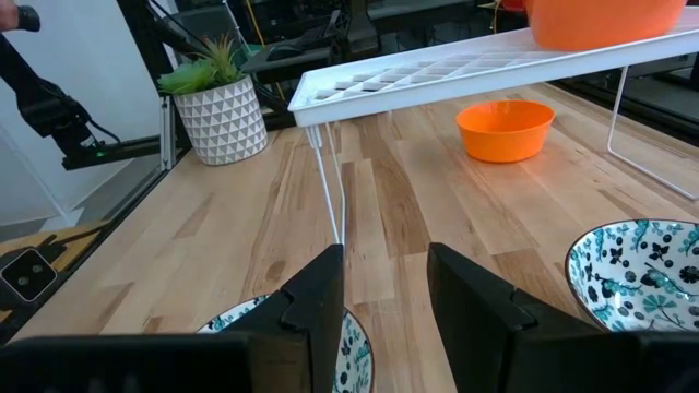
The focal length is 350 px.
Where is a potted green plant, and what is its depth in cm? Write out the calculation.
Location: (210, 87)
Edges: (194, 62), (243, 159)
Size in the image = sqrt((243 - 194)^2 + (159 - 62)^2) = 109 px
Actual size: about 17.6 cm
Depth = focal length * actual size / size in the image = 350 * 17.6 / 109 = 56.5 cm
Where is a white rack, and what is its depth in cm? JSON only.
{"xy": [363, 96], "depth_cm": 25.1}
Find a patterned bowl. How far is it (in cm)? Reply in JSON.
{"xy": [631, 261], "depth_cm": 23.3}
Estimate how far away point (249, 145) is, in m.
0.62
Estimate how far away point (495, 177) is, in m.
0.42
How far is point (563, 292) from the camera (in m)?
0.26
